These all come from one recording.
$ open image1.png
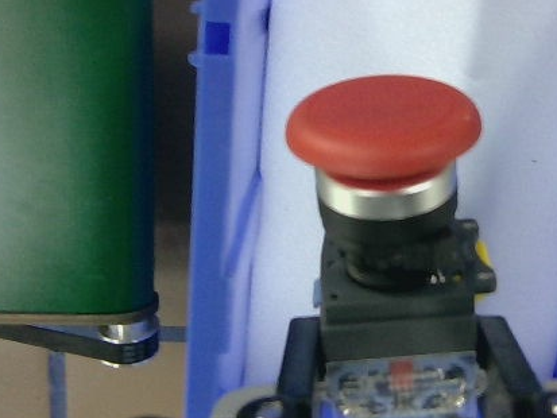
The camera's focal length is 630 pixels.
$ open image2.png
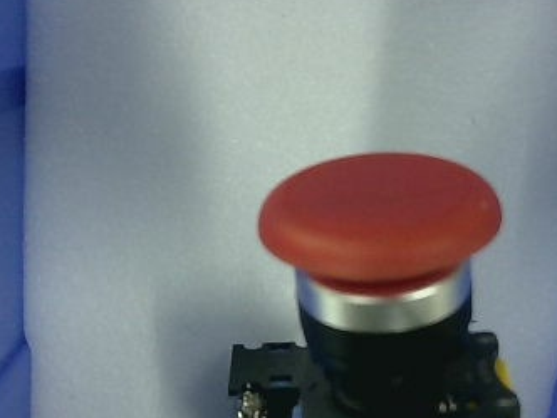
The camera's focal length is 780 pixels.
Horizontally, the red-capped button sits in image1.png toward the right.
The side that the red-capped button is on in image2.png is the right.
